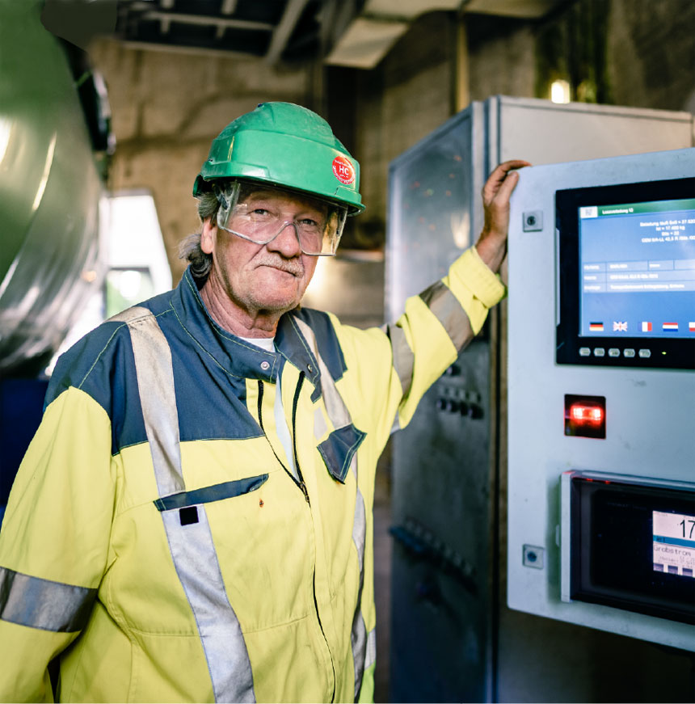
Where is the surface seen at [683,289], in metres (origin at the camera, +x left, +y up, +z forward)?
(-0.61, 0.11, 1.06)

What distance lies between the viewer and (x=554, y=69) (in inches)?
116

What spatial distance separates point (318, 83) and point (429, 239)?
12.2 feet

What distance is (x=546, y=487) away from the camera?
121 centimetres

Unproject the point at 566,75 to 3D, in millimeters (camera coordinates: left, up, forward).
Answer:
(-1053, 1331, 2801)

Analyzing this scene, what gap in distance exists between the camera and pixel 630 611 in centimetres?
111

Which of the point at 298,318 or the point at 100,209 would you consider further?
the point at 100,209

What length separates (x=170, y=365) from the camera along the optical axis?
1022 mm

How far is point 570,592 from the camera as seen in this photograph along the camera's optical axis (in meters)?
1.14

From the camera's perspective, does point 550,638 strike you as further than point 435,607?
No

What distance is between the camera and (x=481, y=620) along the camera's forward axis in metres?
1.60

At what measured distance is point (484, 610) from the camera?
159 centimetres

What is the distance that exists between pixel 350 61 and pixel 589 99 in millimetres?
1771

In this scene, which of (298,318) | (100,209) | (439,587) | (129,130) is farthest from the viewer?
(129,130)

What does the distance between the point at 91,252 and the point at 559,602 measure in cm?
254

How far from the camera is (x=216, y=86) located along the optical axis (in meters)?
5.04

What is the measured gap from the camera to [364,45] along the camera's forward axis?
3.50 metres

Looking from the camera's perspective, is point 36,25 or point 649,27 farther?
point 649,27

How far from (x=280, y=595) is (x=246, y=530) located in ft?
0.43

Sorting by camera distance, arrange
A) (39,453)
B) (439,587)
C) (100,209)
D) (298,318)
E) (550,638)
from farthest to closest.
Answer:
1. (100,209)
2. (439,587)
3. (550,638)
4. (298,318)
5. (39,453)

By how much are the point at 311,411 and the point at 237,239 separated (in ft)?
1.19

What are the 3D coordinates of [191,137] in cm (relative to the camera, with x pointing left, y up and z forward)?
(133, 184, 499)

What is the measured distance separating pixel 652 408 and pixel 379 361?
0.56 m
